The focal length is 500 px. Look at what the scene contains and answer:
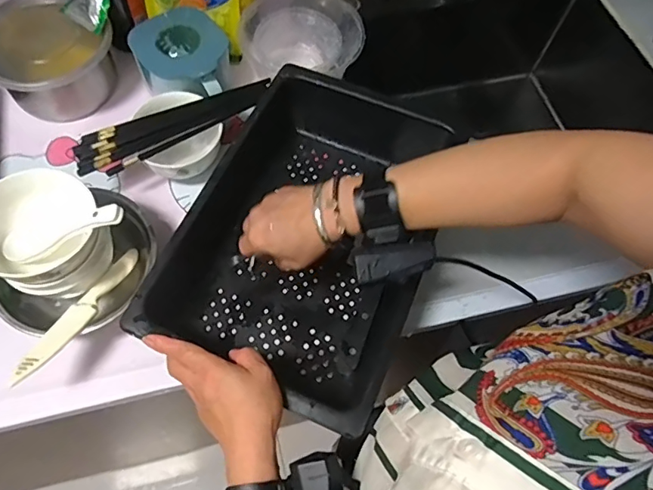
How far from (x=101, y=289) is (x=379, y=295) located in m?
0.297

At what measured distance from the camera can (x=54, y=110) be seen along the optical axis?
2.099 ft

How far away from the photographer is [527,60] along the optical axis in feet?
3.358

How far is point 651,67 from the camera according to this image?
2.518ft

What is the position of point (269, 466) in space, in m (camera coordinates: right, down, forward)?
(-0.044, 0.169, 0.375)

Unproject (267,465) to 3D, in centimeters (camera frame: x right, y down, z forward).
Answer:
(-4.6, 16.8, 37.5)

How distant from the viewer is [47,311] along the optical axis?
51.9 cm

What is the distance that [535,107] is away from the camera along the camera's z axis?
3.216ft

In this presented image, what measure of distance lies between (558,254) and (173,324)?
1.476 ft

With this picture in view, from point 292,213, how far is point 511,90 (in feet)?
2.331

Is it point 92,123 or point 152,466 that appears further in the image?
point 152,466

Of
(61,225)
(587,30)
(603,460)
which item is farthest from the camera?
(587,30)

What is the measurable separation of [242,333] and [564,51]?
79.4 cm

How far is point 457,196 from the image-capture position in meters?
0.401

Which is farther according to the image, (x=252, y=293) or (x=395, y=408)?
(x=252, y=293)

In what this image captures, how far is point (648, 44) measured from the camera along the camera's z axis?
78.5cm

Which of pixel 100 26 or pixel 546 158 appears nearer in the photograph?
pixel 546 158

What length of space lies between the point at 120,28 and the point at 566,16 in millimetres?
741

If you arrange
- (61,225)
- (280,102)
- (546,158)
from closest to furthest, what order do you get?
(546,158) < (61,225) < (280,102)

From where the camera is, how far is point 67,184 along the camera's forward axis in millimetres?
484

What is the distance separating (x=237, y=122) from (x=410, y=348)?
0.420 metres

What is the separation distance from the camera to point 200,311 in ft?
1.790

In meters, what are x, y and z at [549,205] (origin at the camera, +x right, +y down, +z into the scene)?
(0.164, -0.029, 0.376)
